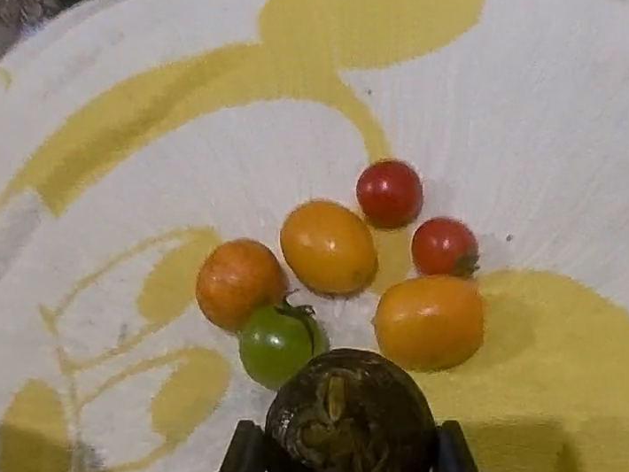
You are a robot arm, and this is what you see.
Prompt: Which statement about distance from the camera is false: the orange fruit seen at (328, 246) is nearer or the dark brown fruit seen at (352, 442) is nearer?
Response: the orange fruit is nearer

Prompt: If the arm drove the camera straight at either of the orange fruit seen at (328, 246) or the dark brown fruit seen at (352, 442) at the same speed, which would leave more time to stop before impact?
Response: the orange fruit

